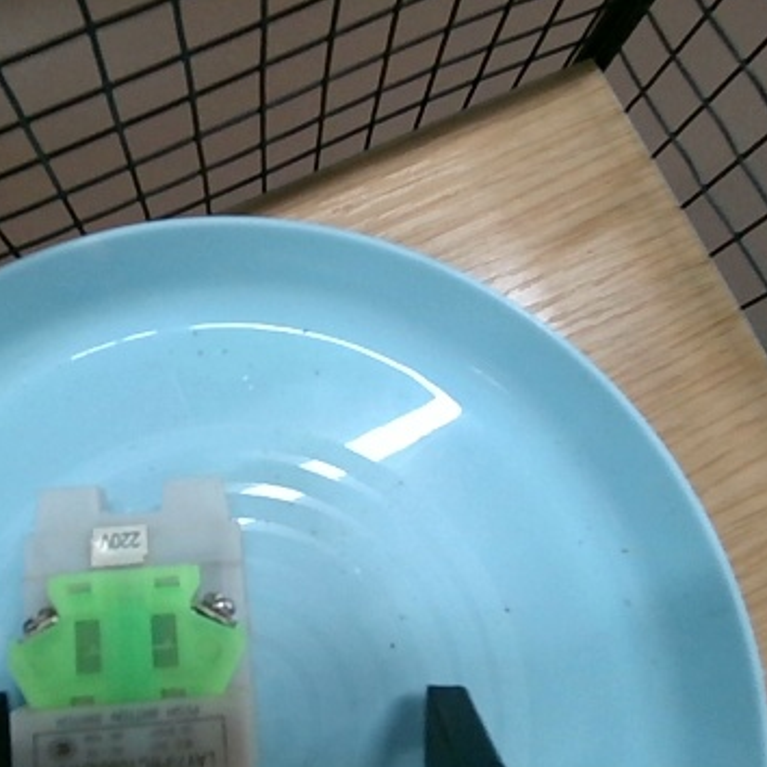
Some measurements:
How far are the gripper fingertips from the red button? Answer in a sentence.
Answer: The Euclidean distance from the gripper fingertips to the red button is 41 millimetres.
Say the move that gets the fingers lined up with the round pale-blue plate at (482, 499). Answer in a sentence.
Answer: In the plane perpendicular to the gripper's axis, the tool must move to align with the round pale-blue plate by 52 millimetres right and 43 millimetres up.
